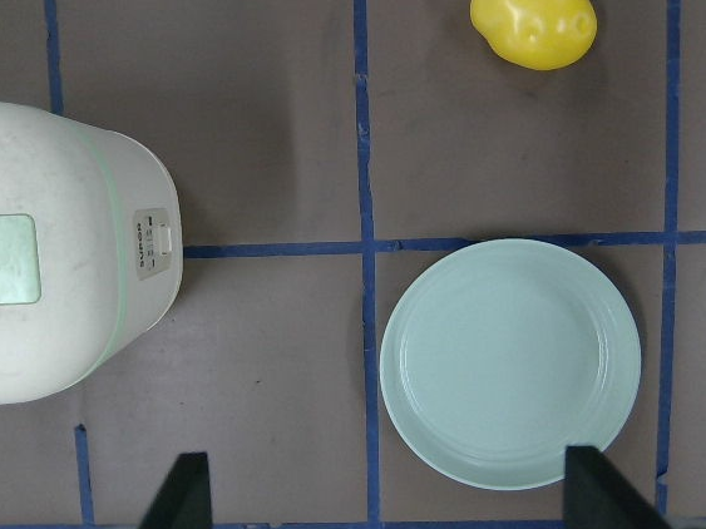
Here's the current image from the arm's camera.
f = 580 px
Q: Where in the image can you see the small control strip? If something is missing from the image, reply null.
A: (154,245)
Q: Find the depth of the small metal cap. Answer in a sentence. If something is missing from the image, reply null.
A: null
